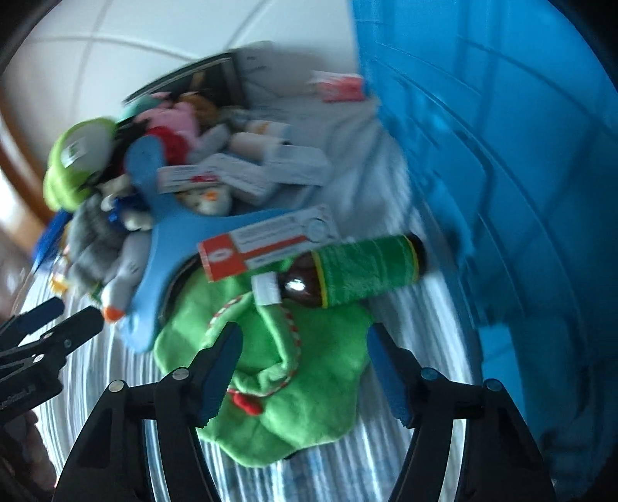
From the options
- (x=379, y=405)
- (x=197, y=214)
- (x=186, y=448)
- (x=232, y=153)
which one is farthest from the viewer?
(x=232, y=153)

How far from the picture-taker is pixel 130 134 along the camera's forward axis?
0.227 meters

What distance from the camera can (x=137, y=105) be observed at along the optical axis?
27.1cm

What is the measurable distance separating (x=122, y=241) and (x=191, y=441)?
0.257 metres

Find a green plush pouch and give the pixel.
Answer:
(293, 378)

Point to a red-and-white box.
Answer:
(262, 247)

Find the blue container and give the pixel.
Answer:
(502, 154)

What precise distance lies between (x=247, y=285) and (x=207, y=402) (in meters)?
0.150

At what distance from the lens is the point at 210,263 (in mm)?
202

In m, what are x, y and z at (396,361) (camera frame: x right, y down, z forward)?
(0.035, 0.038, 0.081)

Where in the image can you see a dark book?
(201, 85)

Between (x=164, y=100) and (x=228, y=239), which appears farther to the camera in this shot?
(x=164, y=100)

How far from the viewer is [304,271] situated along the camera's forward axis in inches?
7.21

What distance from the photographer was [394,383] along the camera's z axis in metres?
0.074

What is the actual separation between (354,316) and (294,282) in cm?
5.8

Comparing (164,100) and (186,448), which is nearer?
(186,448)

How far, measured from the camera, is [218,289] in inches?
8.43

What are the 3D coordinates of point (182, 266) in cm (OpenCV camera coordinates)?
(-12.5, 0.6, 21.8)

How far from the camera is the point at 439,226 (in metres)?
0.231

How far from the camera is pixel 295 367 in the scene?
0.564 feet

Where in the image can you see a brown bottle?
[347,278]

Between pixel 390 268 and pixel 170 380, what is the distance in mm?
169
